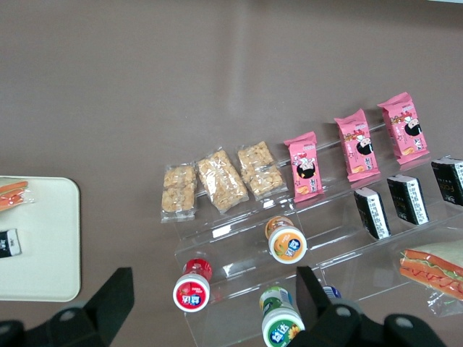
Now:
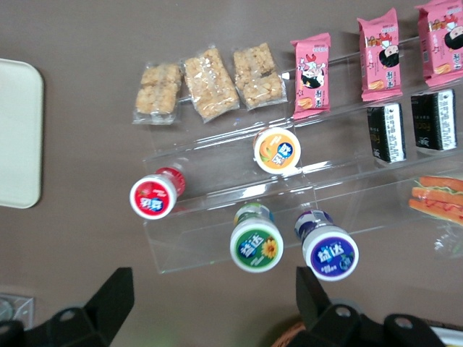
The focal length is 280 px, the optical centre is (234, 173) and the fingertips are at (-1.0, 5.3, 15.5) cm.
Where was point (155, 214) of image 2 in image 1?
[194, 307]
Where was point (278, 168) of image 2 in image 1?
[291, 259]
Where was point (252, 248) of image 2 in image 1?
[280, 335]
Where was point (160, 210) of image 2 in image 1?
[199, 304]
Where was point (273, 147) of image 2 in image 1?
[285, 243]
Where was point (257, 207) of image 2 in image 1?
[278, 291]
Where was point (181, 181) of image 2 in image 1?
[209, 270]
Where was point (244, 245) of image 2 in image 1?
[274, 333]
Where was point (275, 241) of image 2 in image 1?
[298, 327]
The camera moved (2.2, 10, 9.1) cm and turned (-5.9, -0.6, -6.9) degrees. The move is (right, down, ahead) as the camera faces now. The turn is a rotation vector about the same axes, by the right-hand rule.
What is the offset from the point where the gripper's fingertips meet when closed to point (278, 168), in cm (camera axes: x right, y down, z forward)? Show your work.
Same point in image 1: (291, 259)
Lens distortion: small
With the camera's turn undone = (291, 259) rotated by (5.9, 0.6, 6.9) degrees = (284, 235)
Shift in y = 235 - 168 = 67 px
Pixels from centre = 235 - 173 = 62 px
Depth = (focal length * move down - pixels from centre * move ahead) / shift = (280 * 10 - 62 * 9.1) / 67 = (2800 - 564.2) / 67 = 2235.8 / 67 = 33.4 cm
Right of the camera = (x - centre x) * depth / focal length = (278 - 234) * 33.4 / 280 = 5.2 cm
Down from the camera = (y - centre y) * depth / focal length = (168 - 173) * 33.4 / 280 = -0.6 cm
From the fingertips = (right, down, depth) - fingertips = (5.2, -0.6, 33.4) - (-1.0, 5.3, 15.5) = (6.2, -5.9, 17.9) cm
If I closed now, would that point be between the fingertips? no
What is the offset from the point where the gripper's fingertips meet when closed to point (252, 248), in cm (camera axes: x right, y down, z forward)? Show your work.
Same point in image 1: (280, 335)
Lens distortion: small
With the camera's turn undone = (280, 335) rotated by (5.9, 0.6, 6.9) degrees = (263, 303)
Shift in y = 303 - 248 = 55 px
Pixels from centre = 303 - 173 = 130 px
Depth = (focal length * move down - pixels from centre * move ahead) / shift = (280 * 10 - 130 * 9.1) / 55 = (2800 - 1183) / 55 = 1617 / 55 = 29.4 cm
Right of the camera = (x - centre x) * depth / focal length = (252 - 234) * 29.4 / 280 = 1.9 cm
Down from the camera = (y - centre y) * depth / focal length = (248 - 173) * 29.4 / 280 = 7.9 cm
From the fingertips = (right, down, depth) - fingertips = (1.9, 7.9, 29.4) - (-1.0, 5.3, 15.5) = (2.9, 2.6, 13.9) cm
If I closed now, would that point be between the fingertips? no
